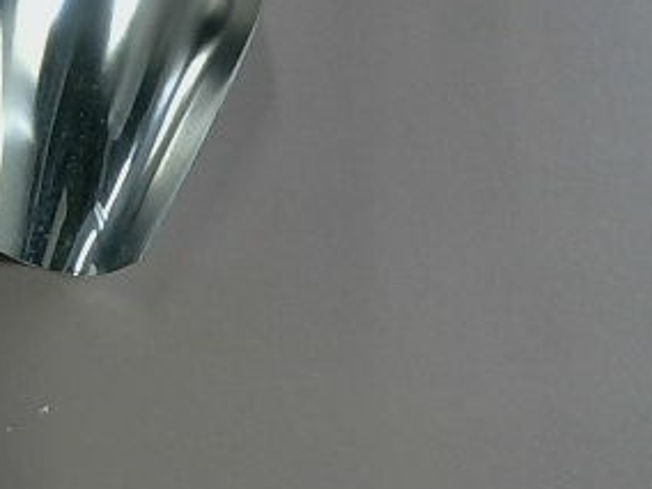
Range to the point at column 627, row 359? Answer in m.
0.378 meters
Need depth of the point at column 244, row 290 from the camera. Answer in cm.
36.5 centimeters
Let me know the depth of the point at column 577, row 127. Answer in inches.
15.0 inches
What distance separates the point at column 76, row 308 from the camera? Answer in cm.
35.8 centimeters
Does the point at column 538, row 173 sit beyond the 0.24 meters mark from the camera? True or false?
true
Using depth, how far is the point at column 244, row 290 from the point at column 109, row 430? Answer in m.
0.066 meters
